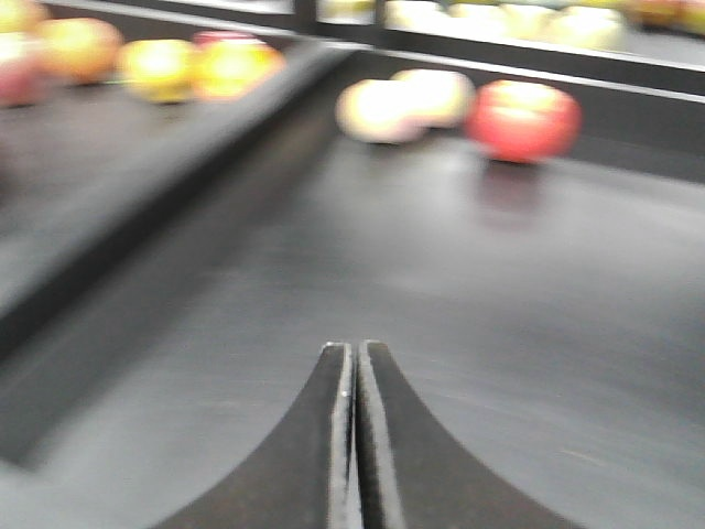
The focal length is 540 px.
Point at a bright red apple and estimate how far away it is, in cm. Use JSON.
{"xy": [524, 121], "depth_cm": 62.5}
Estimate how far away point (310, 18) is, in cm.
85.6
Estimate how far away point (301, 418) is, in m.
0.084
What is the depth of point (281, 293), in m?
0.462
